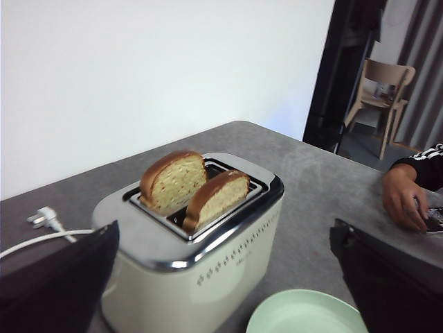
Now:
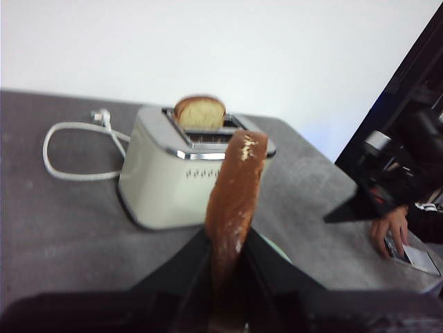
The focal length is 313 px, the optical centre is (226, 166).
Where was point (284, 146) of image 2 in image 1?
[261, 151]
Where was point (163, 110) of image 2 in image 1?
[126, 198]
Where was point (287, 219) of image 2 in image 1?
[312, 242]
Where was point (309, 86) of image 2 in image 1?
[256, 75]
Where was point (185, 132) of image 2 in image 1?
[168, 218]
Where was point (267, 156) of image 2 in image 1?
[280, 198]
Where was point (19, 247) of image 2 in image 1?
out of view
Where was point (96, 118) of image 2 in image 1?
[37, 222]
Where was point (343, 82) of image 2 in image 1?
[286, 57]
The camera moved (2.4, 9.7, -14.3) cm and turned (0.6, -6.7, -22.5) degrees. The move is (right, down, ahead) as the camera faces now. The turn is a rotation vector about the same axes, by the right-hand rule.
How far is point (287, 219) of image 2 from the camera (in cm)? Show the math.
Same point in image 1: (312, 242)
Lens distortion: small
Without the rotation = (312, 242) rotated by (-0.6, 6.7, 22.5) degrees = (314, 283)
Shift in y = 283 - 219 = 64 px
Pixels from centre = 283 - 166 = 117 px
Depth = (focal length · move down - pixels from centre · move ahead) / shift = (313 · 9.7 - 117 · (-14.3)) / 64 = (3036.1 - (-1673.1)) / 64 = 4709.2 / 64 = 73.6 cm
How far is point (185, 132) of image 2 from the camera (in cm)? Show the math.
Same point in image 1: (168, 218)
Lens distortion: small
Without the rotation = (168, 218) rotated by (-0.6, 6.7, 22.5) degrees = (188, 202)
Shift in y = 202 - 132 = 70 px
Pixels from centre = 202 - 166 = 36 px
Depth = (focal length · move down - pixels from centre · move ahead) / shift = (313 · 9.7 - 36 · (-14.3)) / 70 = (3036.1 - (-514.8)) / 70 = 3550.9 / 70 = 50.7 cm
